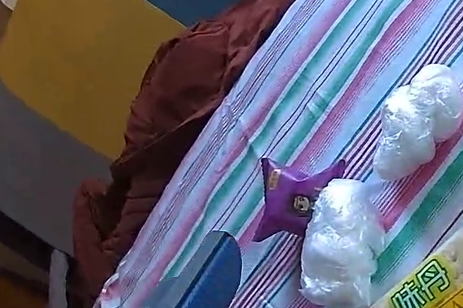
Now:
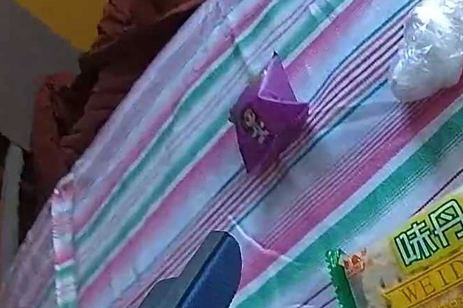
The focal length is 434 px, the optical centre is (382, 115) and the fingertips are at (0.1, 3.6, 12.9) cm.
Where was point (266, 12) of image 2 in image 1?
[272, 112]
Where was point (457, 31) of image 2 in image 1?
[422, 115]
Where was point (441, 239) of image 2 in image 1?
[427, 294]
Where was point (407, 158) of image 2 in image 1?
[400, 229]
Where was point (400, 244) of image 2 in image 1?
[396, 302]
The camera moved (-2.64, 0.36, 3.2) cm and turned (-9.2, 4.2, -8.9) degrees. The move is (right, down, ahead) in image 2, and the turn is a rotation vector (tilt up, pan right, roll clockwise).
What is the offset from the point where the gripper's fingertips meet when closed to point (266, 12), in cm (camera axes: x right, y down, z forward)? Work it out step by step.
Same point in image 1: (272, 112)
Lens distortion: too large to triangulate
Estimated depth ≈ 32.3 cm
Right of the camera ≈ -9.0 cm
Down from the camera ≈ -8.1 cm
From the fingertips = (right, down, depth) - fingertips = (-9.0, -8.1, 32.3) - (0.1, 3.6, 12.9) = (-9.1, -11.7, 19.4) cm
If I closed now, would that point be between the fingertips? no
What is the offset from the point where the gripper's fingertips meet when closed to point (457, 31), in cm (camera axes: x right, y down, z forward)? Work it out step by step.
Same point in image 1: (422, 115)
Lens distortion: small
Corrected for the turn = (422, 115) rotated by (9.2, -4.2, 8.9) degrees = (395, 49)
Parallax in x = 395 - 457 = -62 px
Pixels from centre = 395 - 382 = 13 px
Depth = (focal length · move right - pixels from centre · move ahead) / parallax = (434 · (-2.64) - 13 · 3.2) / (-62) = (-1145.76 - 41.6) / (-62) = -1187.36 / (-62) = 19.2 cm
Right of the camera = (x - centre x) · depth / focal length = (457 - 382) · 19.2 / 434 = 3.3 cm
Down from the camera = (y - centre y) · depth / focal length = (31 - 115) · 19.2 / 434 = -3.7 cm
From the fingertips = (right, down, depth) - fingertips = (3.3, -3.7, 19.2) - (0.1, 3.6, 12.9) = (3.2, -7.3, 6.3) cm
If I closed now, would that point be between the fingertips? no
